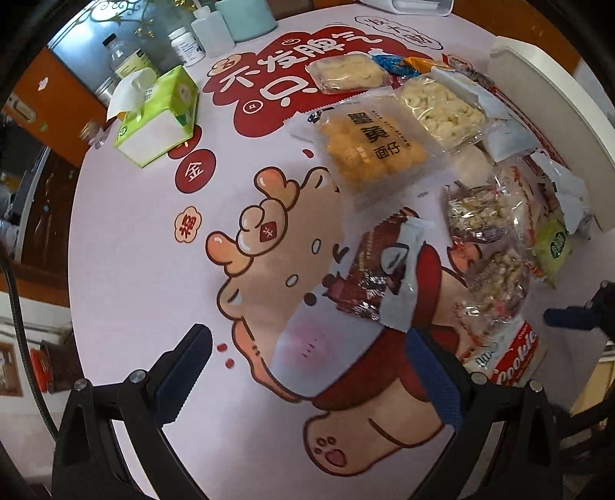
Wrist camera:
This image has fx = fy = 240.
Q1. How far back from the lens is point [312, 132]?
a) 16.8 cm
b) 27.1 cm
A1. a

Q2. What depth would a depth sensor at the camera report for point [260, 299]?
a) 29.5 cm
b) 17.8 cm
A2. b

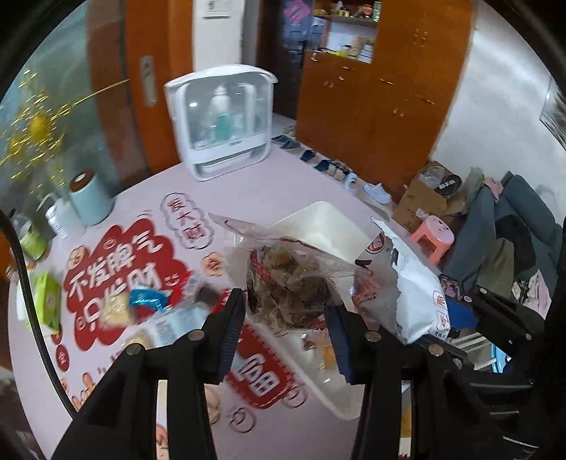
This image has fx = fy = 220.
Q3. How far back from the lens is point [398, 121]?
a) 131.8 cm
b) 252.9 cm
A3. a

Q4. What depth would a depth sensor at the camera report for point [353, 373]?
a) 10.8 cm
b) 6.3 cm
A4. b

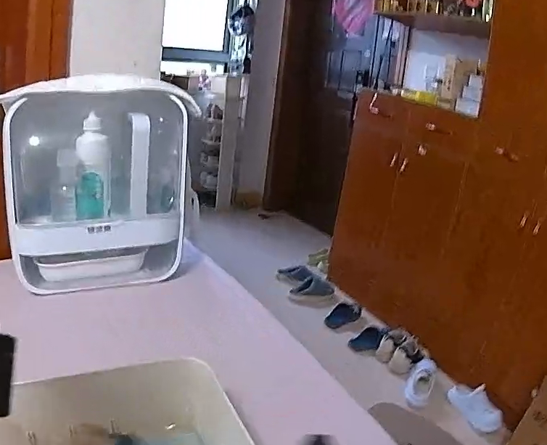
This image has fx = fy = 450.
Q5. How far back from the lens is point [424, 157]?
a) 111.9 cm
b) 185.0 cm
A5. b

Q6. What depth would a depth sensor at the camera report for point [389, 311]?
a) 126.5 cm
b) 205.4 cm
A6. b

